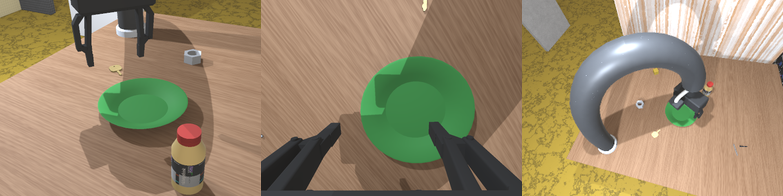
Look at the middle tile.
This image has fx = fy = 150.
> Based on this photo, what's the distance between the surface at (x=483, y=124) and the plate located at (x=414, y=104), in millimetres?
115 millimetres.
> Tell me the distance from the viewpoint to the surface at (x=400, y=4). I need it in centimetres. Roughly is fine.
21 centimetres.
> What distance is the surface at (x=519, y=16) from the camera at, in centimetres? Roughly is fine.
20 centimetres.
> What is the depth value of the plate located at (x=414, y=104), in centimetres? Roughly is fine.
24 centimetres.
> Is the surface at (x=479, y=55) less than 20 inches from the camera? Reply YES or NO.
YES.
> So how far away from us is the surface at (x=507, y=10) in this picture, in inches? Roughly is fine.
8 inches.
